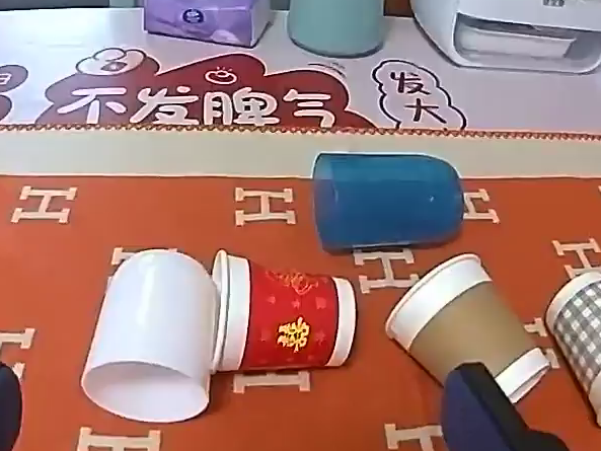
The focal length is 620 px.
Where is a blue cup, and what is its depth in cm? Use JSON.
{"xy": [387, 200], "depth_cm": 43.0}
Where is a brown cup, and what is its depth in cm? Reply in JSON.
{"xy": [468, 331], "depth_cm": 32.4}
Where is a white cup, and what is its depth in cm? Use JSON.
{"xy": [149, 336], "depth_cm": 31.3}
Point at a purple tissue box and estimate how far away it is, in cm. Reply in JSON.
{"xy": [210, 7], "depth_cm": 69.7}
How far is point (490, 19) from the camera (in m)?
0.654
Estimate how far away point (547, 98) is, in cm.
65.8
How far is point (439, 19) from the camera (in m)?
0.697
